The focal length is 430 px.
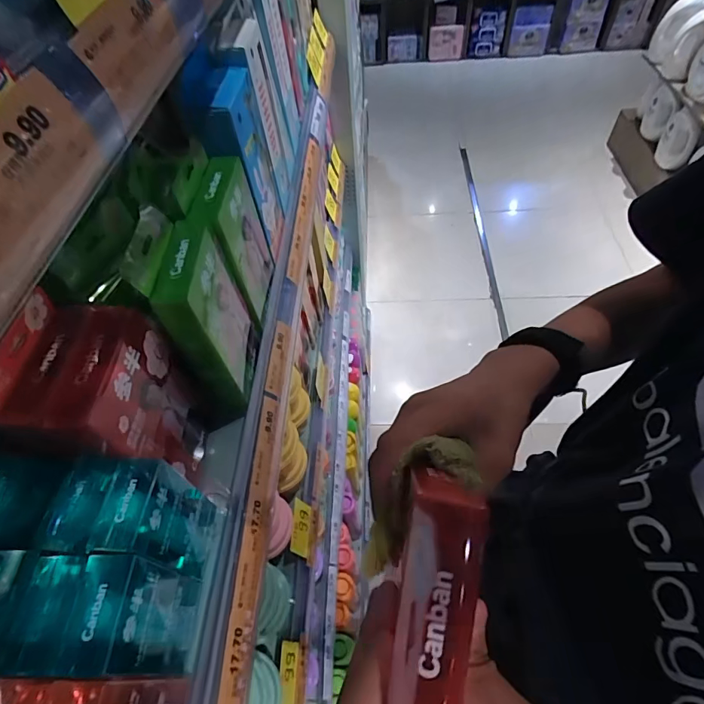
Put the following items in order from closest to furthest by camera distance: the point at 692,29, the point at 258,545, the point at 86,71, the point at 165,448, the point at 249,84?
1. the point at 86,71
2. the point at 165,448
3. the point at 258,545
4. the point at 249,84
5. the point at 692,29

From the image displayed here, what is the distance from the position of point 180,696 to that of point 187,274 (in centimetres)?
27.4

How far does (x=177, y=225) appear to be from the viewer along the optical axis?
0.325 m

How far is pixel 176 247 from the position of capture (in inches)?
12.13

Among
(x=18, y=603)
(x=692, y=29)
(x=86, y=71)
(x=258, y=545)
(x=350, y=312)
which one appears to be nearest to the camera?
(x=86, y=71)

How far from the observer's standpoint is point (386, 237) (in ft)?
6.906

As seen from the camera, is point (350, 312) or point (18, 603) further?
point (350, 312)

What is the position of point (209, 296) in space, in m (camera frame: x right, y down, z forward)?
(-0.105, -0.041, 0.318)

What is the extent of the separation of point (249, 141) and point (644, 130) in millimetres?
2537

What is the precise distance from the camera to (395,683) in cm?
14.7

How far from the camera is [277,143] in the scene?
19.96 inches

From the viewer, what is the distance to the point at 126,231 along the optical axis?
32.4 centimetres

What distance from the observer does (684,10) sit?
1743mm

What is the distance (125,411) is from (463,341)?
1.738 metres

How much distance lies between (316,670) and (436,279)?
1.757 metres

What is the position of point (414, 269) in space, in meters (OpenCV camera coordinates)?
(0.309, -0.411, 2.146)

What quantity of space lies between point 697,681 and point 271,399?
347 millimetres

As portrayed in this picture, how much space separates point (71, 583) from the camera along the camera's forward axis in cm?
22.8

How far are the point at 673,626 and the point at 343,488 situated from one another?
79.7 centimetres

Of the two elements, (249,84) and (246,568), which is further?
(249,84)

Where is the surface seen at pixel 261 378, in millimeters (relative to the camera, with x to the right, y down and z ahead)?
(-89, 25, 422)

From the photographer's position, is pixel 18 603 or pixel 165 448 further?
pixel 165 448

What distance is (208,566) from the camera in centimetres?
32.2
